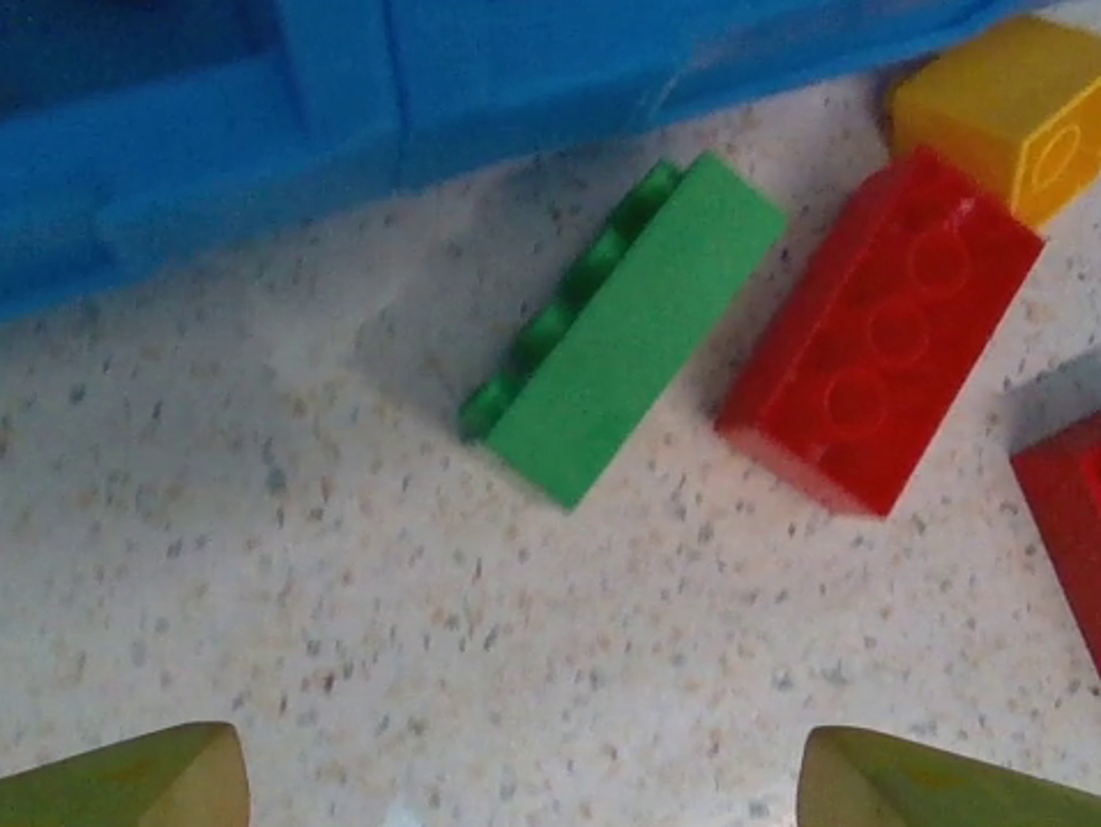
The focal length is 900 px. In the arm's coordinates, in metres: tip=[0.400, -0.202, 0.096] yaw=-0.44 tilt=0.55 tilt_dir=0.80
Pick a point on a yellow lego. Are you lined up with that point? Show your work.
Yellow lego: at (1021, 102)
Spot straight below the gripper: (439, 643)
Gap right in the image ~ 0.106 m
Gap up in the image ~ 0.102 m
Image right, in the arm's axes = (cos(yaw), sin(yaw)) = (cos(-0.44), sin(-0.44)) = (0.905, -0.426)
Image up, in the arm's axes = (-sin(yaw), cos(yaw)) = (0.426, 0.905)
Move = gap right * image right + gap up * image up = 0.106 * (0.905, -0.426) + 0.102 * (0.426, 0.905) = (0.139, 0.047) m
New position = tip + move = (0.400, -0.202) + (0.139, 0.047) = (0.539, -0.155) m
Length of the move = sqrt(0.139**2 + 0.047**2) = 0.147 m
Lined up (within 0.02 m)? 0.147 >= 0.02, so no
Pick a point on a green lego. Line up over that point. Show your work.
Green lego: at (682, 240)
Spot straight below the gripper: (439, 643)
Gap right in the image ~ 0.037 m
Gap up in the image ~ 0.072 m
Image right, in the arm's axes = (cos(yaw), sin(yaw)) = (cos(-0.44), sin(-0.44)) = (0.905, -0.426)
Image up, in the arm's axes = (-sin(yaw), cos(yaw)) = (0.426, 0.905)
Move = gap right * image right + gap up * image up = 0.037 * (0.905, -0.426) + 0.072 * (0.426, 0.905) = (0.064, 0.049) m
New position = tip + move = (0.400, -0.202) + (0.064, 0.049) = (0.464, -0.153) m
Length of the move = sqrt(0.064**2 + 0.049**2) = 0.081 m
Lined up before moving (within 0.02 m)? 0.081 >= 0.02, so no
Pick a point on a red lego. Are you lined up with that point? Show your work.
Red lego: at (853, 378)
Spot straight below the gripper: (439, 643)
Gap right in the image ~ 0.074 m
Gap up in the image ~ 0.050 m
Image right, in the arm's axes = (cos(yaw), sin(yaw)) = (cos(-0.44), sin(-0.44)) = (0.905, -0.426)
Image up, in the arm's axes = (-sin(yaw), cos(yaw)) = (0.426, 0.905)
Move = gap right * image right + gap up * image up = 0.074 * (0.905, -0.426) + 0.050 * (0.426, 0.905) = (0.088, 0.014) m
New position = tip + move = (0.400, -0.202) + (0.088, 0.014) = (0.488, -0.188) m
Length of the move = sqrt(0.088**2 + 0.014**2) = 0.089 m
Lined up (within 0.02 m)? 0.089 >= 0.02, so no
